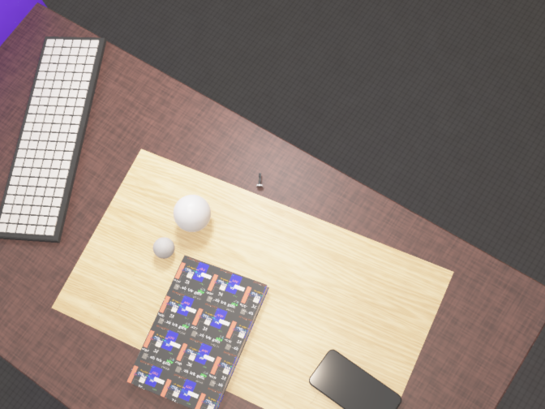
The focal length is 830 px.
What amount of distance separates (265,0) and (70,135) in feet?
4.28

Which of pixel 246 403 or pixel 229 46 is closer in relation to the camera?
pixel 246 403

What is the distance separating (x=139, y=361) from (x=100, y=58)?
625 millimetres

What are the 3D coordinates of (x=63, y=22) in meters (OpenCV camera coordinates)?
(-0.432, -0.377, 1.726)

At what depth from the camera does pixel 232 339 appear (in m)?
1.39

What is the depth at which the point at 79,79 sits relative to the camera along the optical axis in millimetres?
1646

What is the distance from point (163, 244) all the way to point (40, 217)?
0.842ft

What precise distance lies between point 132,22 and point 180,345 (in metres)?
1.66

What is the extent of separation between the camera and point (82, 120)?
1.61 m

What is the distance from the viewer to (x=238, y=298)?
1419 mm

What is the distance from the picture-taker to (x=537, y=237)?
7.473 ft

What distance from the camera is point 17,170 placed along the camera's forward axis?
1.59 m

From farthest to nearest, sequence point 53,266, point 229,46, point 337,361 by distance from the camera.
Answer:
point 229,46
point 53,266
point 337,361

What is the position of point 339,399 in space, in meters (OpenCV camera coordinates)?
(0.108, 0.316, 1.335)

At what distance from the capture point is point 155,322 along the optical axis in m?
1.43

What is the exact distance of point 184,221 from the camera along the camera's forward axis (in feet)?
4.75

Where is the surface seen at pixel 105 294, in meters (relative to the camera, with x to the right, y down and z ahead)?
(-0.297, 0.160, 1.485)

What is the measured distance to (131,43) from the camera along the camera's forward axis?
9.060ft

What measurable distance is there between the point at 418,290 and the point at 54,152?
738mm

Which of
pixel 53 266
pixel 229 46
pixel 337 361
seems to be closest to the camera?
pixel 337 361

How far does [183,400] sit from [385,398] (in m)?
0.33
